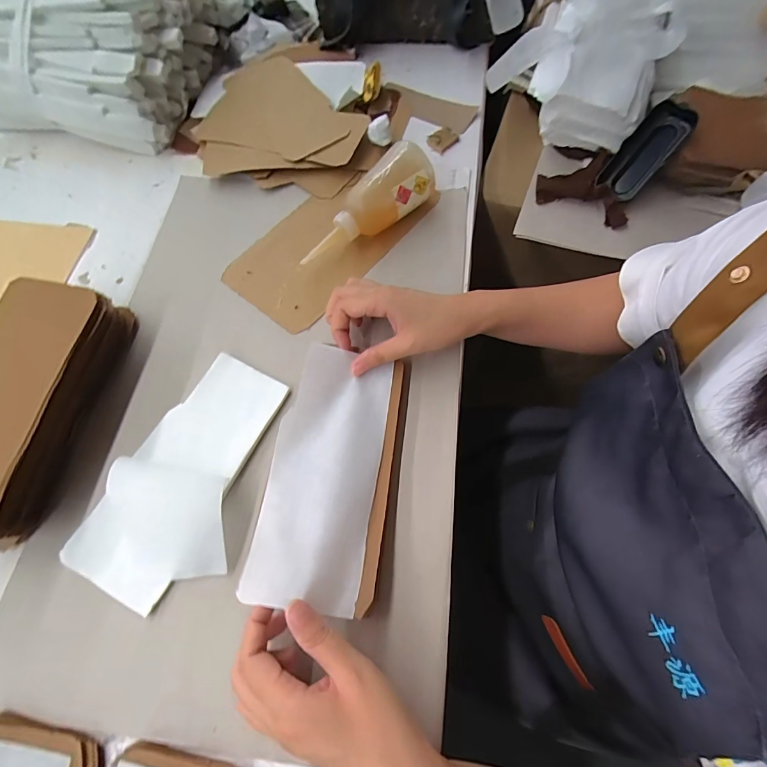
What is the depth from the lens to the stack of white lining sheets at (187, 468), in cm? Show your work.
Opposite edges: (255, 368), (117, 601)
True size across the view: about 23.7 cm
Size in pixels = sqrt((255 - 117)^2 + (601 - 368)^2) = 271 px
Focal length: about 390 px
Depth = focal length * true size / size in pixels = 390 * 23.7 / 271 = 34.1 cm
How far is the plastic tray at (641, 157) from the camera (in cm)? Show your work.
Opposite edges: (693, 110), (615, 199)
True size across the view: about 14.0 cm
Size in pixels = sqrt((693 - 615)^2 + (199 - 110)^2) = 118 px
Depth = focal length * true size / size in pixels = 390 * 14.0 / 118 = 46.3 cm
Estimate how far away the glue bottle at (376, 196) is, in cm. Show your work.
Opposite edges: (418, 145), (302, 266)
True size across the view: about 18.7 cm
Size in pixels = sqrt((418 - 302)^2 + (266 - 145)^2) = 168 px
Depth = focal length * true size / size in pixels = 390 * 18.7 / 168 = 43.4 cm
